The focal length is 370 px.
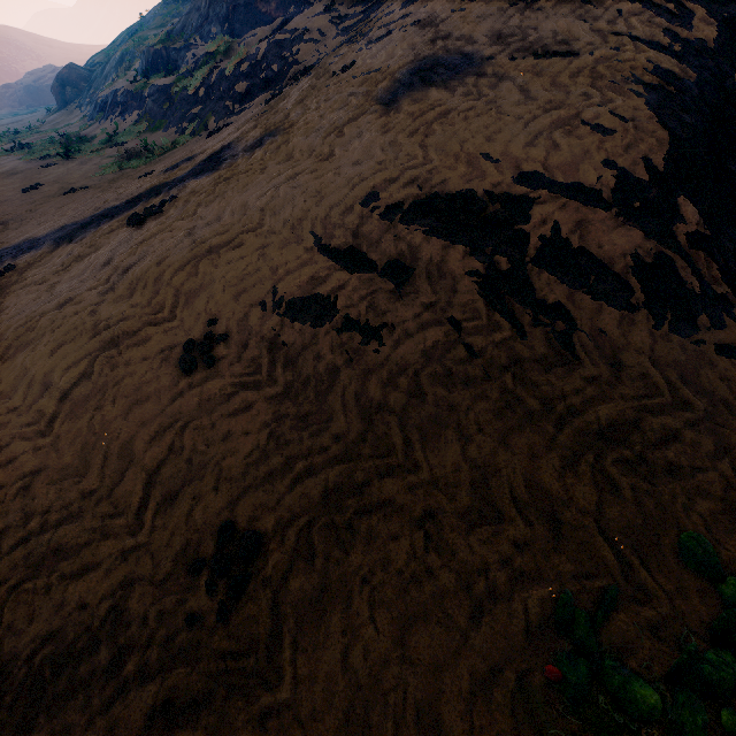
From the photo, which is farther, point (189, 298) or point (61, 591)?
point (189, 298)

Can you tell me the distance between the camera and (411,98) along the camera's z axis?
5043mm

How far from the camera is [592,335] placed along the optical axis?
301 centimetres

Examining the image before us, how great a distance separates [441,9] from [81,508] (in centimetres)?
897

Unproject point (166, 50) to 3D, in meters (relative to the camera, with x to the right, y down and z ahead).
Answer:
(-11.21, -17.66, 20.44)

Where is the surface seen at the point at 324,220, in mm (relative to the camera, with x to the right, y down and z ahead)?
(-471, -1616, 4023)

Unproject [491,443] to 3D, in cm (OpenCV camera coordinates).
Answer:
(89, 54, 263)

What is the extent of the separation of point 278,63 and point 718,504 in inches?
569

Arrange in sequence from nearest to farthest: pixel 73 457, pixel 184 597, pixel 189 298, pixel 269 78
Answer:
pixel 184 597
pixel 73 457
pixel 189 298
pixel 269 78

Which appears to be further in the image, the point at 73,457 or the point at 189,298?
the point at 189,298

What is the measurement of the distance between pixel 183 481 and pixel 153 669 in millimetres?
1128

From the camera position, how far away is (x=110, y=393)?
333 centimetres

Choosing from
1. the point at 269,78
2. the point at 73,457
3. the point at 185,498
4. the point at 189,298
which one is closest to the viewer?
the point at 185,498

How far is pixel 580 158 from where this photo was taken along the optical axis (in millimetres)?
3629

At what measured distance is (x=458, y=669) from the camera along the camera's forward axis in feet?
6.04

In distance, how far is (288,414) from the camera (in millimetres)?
3010

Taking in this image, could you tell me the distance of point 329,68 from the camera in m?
7.70

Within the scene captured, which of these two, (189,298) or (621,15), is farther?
(621,15)

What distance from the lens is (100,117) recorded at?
20922 mm

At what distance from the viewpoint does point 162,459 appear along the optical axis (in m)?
2.90

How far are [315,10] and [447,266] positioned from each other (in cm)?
1409

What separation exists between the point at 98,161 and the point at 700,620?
19066 mm

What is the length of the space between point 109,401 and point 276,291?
5.87 ft
